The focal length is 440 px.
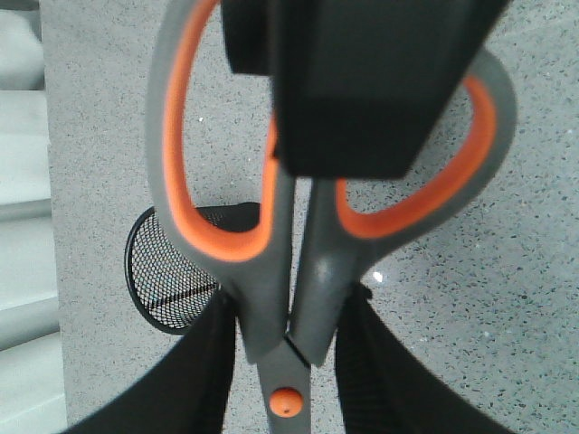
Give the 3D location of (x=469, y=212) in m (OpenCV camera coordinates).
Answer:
(0.118, 0.009, 0.294)

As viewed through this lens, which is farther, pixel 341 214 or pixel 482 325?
pixel 482 325

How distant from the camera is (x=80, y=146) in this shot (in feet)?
1.609

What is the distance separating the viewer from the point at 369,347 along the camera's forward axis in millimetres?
86

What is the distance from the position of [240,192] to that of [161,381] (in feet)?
1.037

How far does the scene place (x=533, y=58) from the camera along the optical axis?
0.901ft

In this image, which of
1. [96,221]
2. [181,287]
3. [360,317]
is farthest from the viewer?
[96,221]

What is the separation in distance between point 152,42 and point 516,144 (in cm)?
33.5

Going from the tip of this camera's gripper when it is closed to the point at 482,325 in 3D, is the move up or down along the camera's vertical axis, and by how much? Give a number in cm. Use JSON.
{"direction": "down", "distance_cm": 4.9}

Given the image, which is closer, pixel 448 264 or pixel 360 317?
pixel 360 317

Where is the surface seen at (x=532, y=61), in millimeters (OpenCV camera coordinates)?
(148, -84, 275)

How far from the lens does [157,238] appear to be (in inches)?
12.94

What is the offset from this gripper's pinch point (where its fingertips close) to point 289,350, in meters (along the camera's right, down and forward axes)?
(0.000, 0.009, 0.008)

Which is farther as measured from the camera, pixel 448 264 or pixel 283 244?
pixel 448 264

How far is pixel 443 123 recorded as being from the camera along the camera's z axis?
302mm

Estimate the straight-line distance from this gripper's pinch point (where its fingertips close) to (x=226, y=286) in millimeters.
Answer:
19

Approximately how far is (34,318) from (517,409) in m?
0.487

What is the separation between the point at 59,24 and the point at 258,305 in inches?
20.14

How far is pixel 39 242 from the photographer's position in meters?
0.510

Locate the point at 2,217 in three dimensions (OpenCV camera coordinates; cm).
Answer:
(-31.4, 2.0, 49.1)

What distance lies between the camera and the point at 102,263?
1.568ft

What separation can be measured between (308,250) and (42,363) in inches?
19.94

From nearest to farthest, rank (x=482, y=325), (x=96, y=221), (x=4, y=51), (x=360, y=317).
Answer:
(x=360, y=317) → (x=482, y=325) → (x=96, y=221) → (x=4, y=51)

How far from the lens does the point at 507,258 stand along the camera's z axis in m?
0.284

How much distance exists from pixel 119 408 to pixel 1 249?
1.628 feet

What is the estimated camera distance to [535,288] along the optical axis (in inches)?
10.91

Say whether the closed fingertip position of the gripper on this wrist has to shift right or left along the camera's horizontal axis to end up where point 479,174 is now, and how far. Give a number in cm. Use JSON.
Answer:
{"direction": "right", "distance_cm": 4.2}
